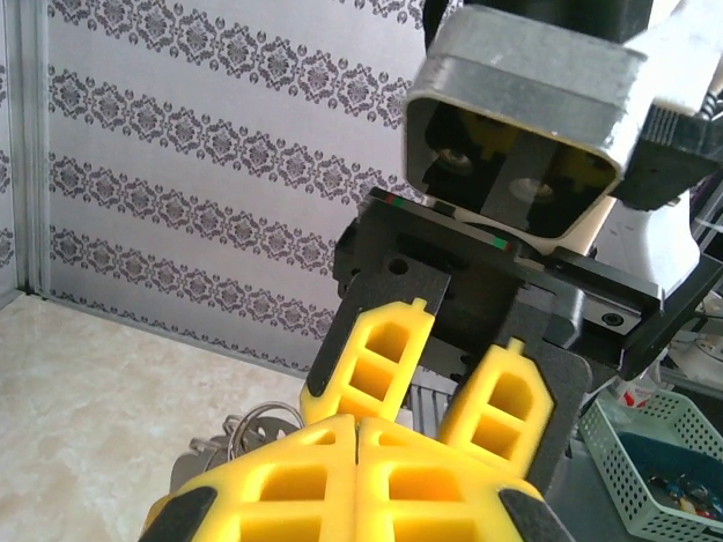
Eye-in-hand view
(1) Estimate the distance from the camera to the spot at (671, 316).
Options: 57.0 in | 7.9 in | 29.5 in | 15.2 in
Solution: 15.2 in
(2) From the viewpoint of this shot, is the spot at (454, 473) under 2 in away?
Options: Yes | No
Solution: No
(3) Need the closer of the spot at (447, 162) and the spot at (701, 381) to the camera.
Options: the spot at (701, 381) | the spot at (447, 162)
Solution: the spot at (447, 162)
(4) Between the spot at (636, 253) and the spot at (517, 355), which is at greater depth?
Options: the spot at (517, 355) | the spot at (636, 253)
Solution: the spot at (636, 253)
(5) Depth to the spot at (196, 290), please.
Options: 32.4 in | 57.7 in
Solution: 32.4 in
